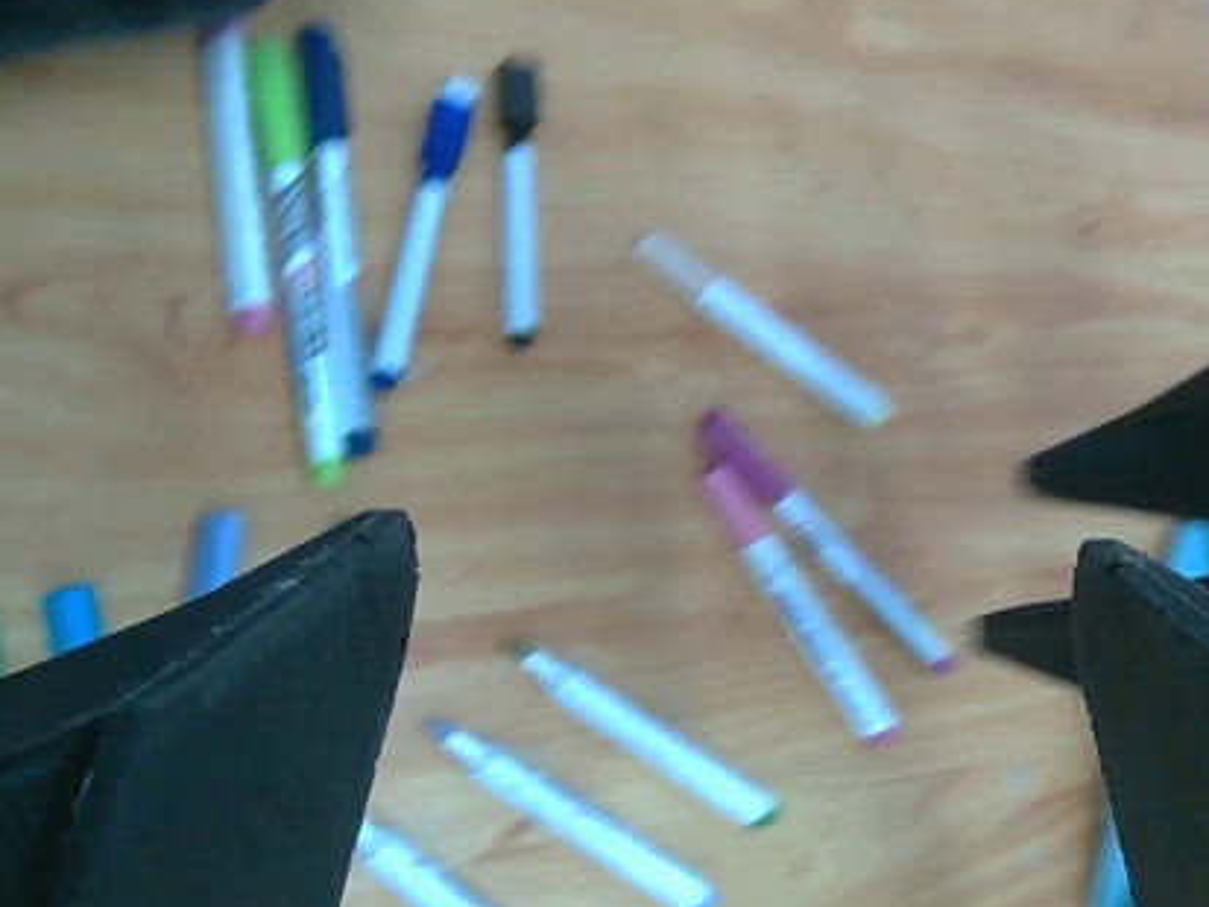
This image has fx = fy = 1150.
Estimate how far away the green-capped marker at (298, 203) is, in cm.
36.8
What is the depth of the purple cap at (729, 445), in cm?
42.1
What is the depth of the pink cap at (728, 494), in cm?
41.9
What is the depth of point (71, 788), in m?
0.08
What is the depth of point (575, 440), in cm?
39.5
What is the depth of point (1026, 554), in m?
0.50
